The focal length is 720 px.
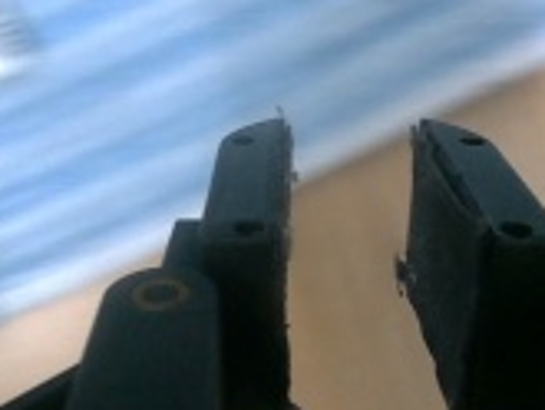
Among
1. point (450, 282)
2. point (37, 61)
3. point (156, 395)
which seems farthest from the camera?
point (37, 61)

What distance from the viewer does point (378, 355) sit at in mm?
207

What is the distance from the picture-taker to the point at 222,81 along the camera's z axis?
192mm

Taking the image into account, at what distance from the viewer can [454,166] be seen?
9.0 cm

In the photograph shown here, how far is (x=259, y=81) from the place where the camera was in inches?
7.60

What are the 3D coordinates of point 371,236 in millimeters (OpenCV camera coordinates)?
(28, 9, 203)

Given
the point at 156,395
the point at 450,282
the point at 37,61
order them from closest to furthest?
the point at 156,395, the point at 450,282, the point at 37,61

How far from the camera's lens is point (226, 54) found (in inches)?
7.53

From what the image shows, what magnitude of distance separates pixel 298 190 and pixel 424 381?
67 mm

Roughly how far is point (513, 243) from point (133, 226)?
0.440 ft

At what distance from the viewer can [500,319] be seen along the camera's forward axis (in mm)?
79

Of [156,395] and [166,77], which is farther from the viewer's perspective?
[166,77]

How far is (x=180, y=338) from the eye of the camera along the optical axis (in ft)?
0.218

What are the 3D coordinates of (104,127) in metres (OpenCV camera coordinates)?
(-0.044, -0.021, 0.190)

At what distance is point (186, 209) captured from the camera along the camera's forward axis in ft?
0.639

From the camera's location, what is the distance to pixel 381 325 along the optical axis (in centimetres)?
20.6

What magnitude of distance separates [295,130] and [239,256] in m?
0.122

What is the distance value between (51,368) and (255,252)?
0.138m

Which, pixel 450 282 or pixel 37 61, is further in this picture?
pixel 37 61

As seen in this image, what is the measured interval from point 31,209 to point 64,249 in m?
0.014

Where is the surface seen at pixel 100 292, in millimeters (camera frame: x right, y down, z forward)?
(-46, 23, 195)

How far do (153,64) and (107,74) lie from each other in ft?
0.041

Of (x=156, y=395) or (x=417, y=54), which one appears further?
(x=417, y=54)
